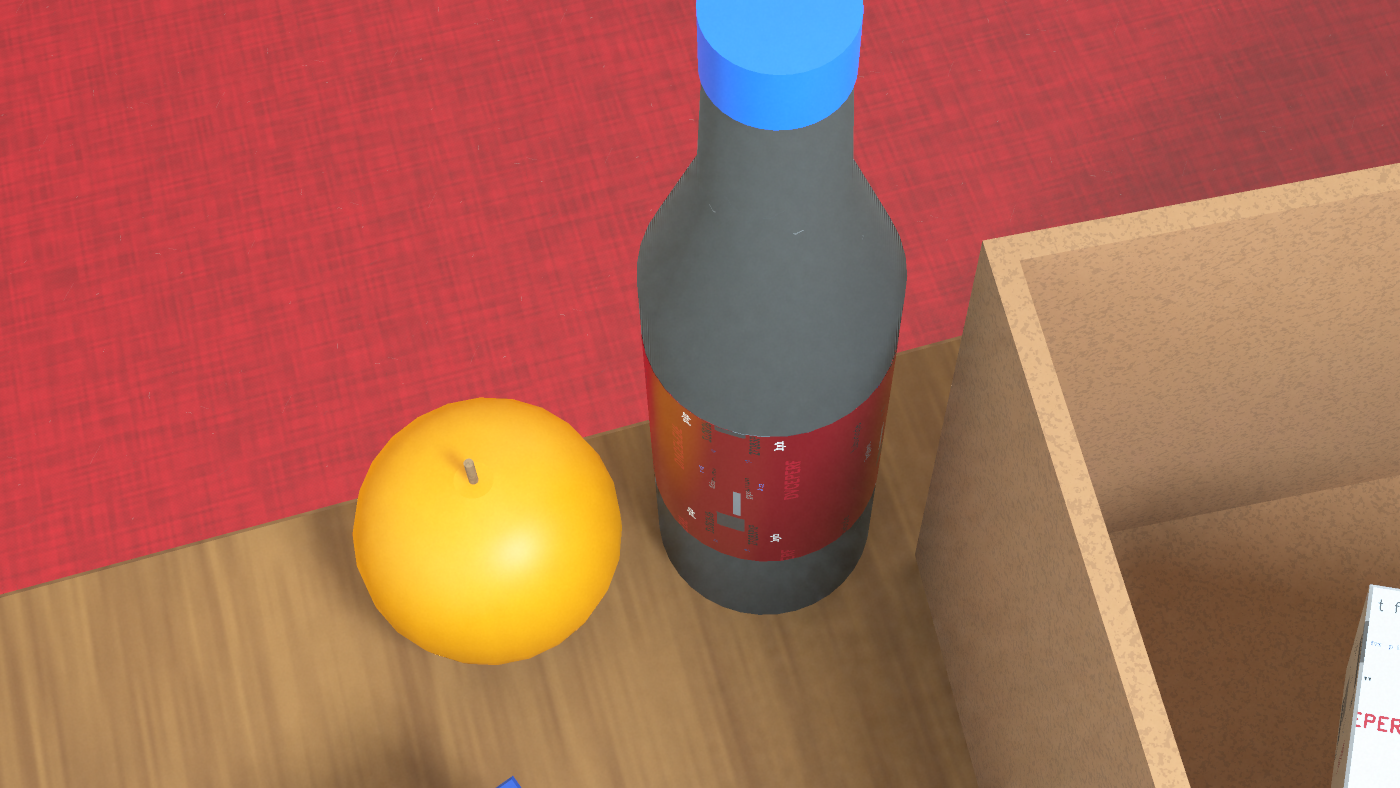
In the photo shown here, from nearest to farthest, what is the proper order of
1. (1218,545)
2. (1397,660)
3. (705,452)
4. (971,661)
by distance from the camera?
(1397,660) < (705,452) < (971,661) < (1218,545)

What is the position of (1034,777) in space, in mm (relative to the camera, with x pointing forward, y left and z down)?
(445, -77, 88)

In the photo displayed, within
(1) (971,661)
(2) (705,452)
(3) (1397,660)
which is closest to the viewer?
(3) (1397,660)

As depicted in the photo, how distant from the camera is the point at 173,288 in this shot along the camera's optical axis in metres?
1.587

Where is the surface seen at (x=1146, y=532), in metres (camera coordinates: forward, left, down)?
(0.547, -0.126, 0.039)

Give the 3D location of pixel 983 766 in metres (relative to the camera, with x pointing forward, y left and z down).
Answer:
(0.505, -0.074, 0.097)

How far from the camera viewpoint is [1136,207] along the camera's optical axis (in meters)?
1.606

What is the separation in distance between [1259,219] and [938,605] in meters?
0.165

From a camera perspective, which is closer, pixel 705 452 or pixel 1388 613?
pixel 1388 613

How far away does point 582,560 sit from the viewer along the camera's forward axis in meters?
0.496

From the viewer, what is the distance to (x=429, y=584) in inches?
19.19

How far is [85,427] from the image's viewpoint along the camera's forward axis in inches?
60.28

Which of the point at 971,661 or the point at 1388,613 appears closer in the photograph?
the point at 1388,613

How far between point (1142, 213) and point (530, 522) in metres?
0.174

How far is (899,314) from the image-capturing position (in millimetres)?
427

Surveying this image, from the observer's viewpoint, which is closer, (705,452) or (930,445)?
(705,452)

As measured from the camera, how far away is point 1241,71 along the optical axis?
1665 mm

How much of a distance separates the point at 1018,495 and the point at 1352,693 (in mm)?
86

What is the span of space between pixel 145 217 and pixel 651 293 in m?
1.284

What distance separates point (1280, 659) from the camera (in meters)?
0.530

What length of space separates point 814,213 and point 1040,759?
0.455 ft

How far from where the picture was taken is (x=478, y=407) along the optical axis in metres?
0.507

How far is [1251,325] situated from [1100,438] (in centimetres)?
5.5
